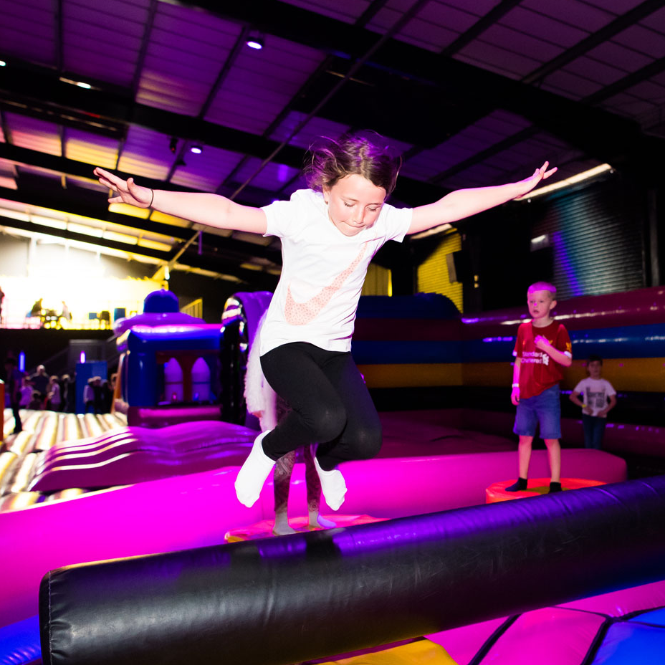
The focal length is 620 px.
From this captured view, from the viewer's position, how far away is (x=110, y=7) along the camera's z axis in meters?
6.17

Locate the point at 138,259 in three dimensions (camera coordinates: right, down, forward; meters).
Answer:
(-6.35, -2.38, 20.08)

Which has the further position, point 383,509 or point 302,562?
point 383,509

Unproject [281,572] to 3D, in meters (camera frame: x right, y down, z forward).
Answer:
(-0.11, 0.51, 1.30)

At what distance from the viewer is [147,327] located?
659 centimetres

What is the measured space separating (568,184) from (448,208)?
723cm

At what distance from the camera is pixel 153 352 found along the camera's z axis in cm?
651

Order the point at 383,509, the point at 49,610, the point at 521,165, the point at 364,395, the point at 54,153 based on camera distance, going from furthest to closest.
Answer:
the point at 54,153 > the point at 521,165 > the point at 383,509 > the point at 364,395 > the point at 49,610

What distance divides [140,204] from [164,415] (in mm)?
5308

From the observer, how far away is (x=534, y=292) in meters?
2.78

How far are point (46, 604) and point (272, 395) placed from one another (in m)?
0.87

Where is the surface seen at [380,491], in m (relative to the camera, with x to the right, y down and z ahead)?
(0.20, 0.67, 2.61)

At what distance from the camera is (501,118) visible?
690 cm

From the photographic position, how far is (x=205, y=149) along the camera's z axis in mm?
9460

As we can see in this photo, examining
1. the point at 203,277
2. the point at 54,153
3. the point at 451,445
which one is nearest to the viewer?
the point at 451,445

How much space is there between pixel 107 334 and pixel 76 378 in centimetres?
456

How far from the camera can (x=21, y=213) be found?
57.1 ft

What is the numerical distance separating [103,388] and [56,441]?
554 cm

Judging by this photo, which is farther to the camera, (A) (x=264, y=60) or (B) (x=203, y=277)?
(B) (x=203, y=277)

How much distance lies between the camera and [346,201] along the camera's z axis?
150 centimetres

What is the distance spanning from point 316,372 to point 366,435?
0.68ft

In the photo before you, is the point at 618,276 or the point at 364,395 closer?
the point at 364,395

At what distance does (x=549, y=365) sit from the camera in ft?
9.02
